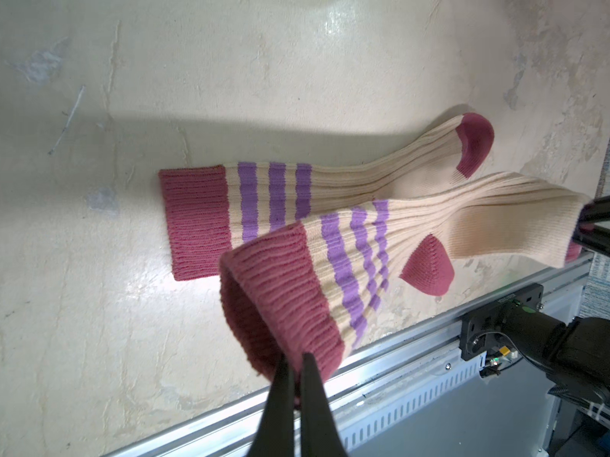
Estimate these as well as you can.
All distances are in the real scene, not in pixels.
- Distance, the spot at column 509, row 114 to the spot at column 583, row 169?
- Around 10 inches.
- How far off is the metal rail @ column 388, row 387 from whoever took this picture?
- Around 12 inches.
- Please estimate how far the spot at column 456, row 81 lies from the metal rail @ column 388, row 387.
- Around 13 inches.
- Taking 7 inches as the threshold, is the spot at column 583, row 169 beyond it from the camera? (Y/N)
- Y.
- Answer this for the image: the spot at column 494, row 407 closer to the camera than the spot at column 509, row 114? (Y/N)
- N.
